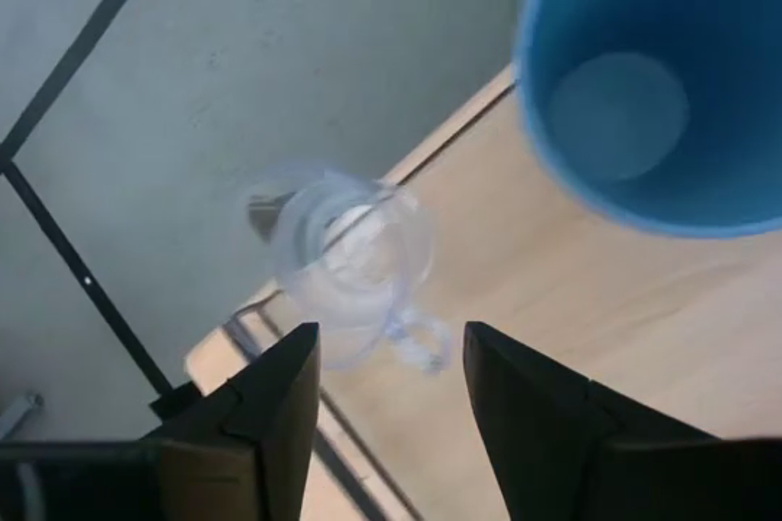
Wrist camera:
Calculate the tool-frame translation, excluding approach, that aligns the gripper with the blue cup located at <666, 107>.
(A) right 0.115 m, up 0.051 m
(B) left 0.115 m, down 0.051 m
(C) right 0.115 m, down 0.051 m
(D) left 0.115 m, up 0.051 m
(A)

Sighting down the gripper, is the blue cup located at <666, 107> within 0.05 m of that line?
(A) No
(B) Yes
(A)

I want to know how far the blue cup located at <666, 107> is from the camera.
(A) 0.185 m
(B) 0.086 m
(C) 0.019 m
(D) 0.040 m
(A)

